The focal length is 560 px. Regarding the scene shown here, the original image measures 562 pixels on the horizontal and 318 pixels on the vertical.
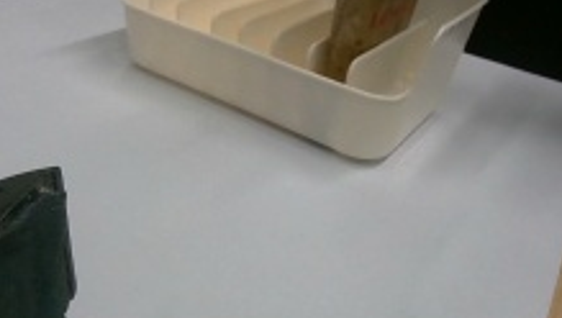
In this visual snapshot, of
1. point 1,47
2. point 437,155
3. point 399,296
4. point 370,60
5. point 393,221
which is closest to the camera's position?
point 399,296

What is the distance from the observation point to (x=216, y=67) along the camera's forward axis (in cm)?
36.8

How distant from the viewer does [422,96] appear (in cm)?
34.8

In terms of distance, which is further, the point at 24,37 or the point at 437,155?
the point at 24,37

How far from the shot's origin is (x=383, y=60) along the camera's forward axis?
34.6 cm

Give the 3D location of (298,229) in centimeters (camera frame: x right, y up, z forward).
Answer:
(0.9, -3.6, 28.6)

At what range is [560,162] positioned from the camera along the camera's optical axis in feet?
1.260

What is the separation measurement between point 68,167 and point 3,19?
23.5 centimetres

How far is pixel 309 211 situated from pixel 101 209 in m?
0.107

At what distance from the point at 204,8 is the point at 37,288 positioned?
13.18 inches

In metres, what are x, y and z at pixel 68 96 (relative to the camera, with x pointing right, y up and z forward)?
(-0.141, 0.042, 0.373)

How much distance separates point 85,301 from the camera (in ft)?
0.754

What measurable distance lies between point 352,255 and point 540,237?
0.115 metres

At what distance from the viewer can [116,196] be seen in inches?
11.42

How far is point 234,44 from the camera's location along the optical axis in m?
0.348

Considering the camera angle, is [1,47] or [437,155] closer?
[437,155]

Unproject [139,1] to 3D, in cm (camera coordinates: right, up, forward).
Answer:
(-10.3, 11.5, 41.2)

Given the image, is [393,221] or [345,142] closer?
[393,221]

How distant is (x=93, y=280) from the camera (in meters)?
0.240

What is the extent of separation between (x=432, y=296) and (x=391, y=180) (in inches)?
3.69

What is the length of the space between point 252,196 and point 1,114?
0.549ft

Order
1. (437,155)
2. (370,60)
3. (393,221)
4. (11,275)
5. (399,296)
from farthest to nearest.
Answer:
(437,155)
(370,60)
(393,221)
(399,296)
(11,275)

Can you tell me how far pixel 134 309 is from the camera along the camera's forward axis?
0.230 meters
